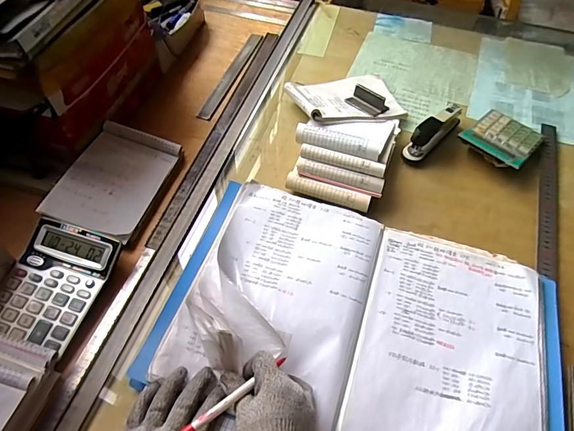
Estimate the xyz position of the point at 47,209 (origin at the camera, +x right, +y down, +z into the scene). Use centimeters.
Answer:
(-34.4, -0.8, 58.2)

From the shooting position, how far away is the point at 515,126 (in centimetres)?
74.2

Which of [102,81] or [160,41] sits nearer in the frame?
[102,81]

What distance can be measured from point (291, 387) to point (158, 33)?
2.244 ft

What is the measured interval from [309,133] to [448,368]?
384 millimetres

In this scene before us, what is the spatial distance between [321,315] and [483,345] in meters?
0.20

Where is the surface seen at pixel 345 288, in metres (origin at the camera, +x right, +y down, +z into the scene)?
(0.077, 0.095, 0.531)

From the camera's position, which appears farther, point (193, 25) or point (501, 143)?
point (193, 25)

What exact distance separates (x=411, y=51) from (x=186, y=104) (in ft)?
1.66

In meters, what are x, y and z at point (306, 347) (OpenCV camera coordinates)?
(0.023, 0.159, 0.487)

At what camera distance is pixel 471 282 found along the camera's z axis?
55.1cm

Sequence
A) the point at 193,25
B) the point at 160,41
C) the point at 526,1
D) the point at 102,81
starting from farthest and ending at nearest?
the point at 526,1 > the point at 193,25 > the point at 160,41 > the point at 102,81

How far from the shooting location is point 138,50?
71.8cm

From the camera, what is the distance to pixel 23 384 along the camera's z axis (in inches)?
17.34

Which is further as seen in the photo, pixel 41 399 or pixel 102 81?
pixel 102 81

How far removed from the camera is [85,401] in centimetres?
47.8

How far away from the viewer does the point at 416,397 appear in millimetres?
465

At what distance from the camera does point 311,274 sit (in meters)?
0.54

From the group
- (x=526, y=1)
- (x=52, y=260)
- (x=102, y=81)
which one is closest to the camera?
(x=52, y=260)

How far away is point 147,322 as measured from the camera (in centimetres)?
53.2

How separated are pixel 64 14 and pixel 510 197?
0.72 metres

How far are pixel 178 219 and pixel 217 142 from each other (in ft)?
0.57

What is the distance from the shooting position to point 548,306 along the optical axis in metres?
0.54
